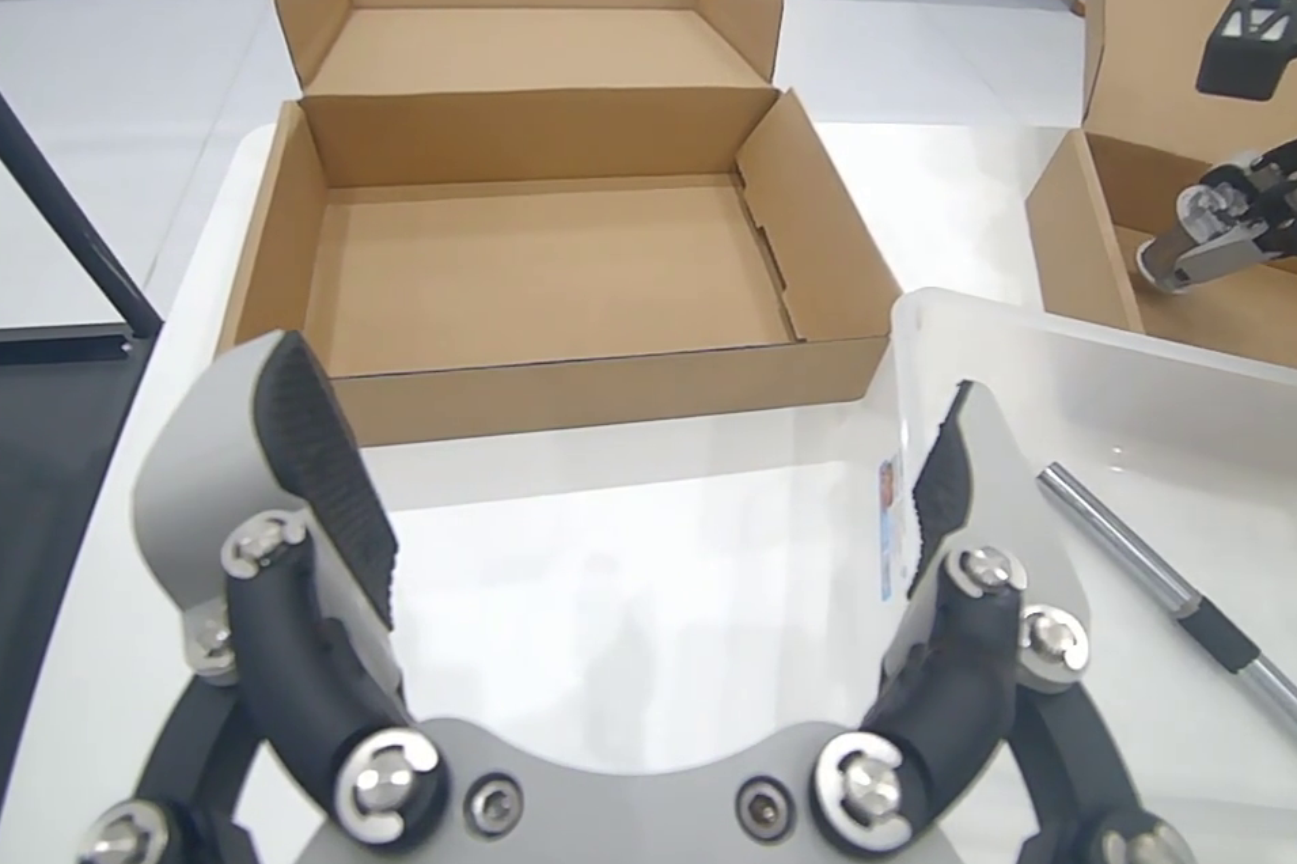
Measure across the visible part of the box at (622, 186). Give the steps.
Actual span ≈ 33.9 cm
Endpoints: (262, 186), (842, 186)
Apparent span = 842 − 262 = 580 px
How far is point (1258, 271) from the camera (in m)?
0.464
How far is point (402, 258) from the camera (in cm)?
43.1
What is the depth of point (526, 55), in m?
0.506
